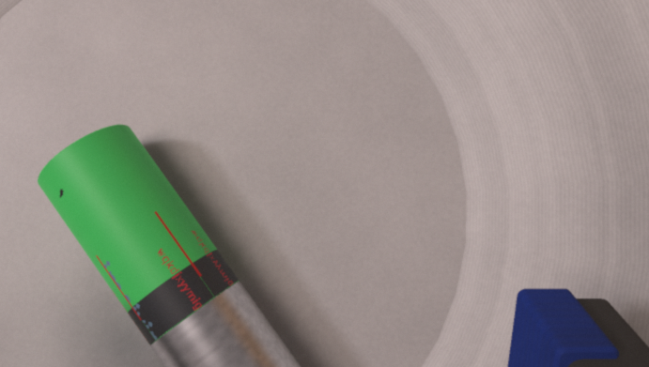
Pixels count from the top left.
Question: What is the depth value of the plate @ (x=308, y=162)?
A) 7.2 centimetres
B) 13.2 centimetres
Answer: B

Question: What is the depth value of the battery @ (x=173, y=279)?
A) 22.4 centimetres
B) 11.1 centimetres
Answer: B

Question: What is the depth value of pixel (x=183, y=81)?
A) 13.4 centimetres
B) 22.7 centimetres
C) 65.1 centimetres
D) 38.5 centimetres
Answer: A

